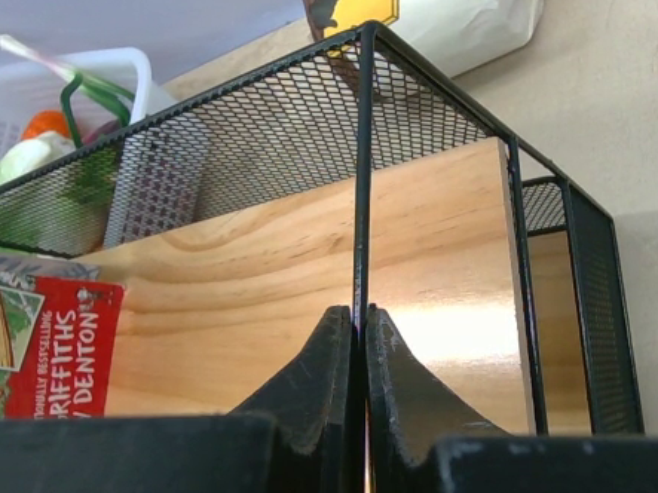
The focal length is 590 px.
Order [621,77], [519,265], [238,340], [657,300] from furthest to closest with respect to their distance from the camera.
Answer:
1. [621,77]
2. [657,300]
3. [238,340]
4. [519,265]

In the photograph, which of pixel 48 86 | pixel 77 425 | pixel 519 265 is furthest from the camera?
pixel 48 86

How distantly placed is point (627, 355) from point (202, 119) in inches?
9.63

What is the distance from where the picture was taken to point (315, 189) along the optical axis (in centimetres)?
25.6

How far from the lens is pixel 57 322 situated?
0.31m

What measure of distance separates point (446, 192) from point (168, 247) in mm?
163

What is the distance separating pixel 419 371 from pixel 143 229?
10.17 inches

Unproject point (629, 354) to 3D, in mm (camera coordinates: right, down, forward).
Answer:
(161, 58, 302)

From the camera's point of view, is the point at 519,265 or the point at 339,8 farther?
the point at 339,8

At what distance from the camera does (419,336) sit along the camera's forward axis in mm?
211

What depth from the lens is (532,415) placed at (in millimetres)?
186

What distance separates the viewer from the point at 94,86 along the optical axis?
53.6cm

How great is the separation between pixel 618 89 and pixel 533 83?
0.05m

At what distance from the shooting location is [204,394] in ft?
0.91

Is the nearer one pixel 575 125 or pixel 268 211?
pixel 268 211

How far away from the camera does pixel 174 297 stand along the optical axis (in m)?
0.30

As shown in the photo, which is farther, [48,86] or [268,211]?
[48,86]

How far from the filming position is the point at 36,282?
30.3 centimetres

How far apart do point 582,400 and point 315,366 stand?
0.26 metres

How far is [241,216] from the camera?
11.09 inches

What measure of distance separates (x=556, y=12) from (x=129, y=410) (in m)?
0.35

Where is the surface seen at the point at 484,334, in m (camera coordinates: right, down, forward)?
(0.053, 0.030, 0.195)

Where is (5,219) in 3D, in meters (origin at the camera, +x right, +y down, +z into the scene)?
(-0.161, -0.014, 0.299)
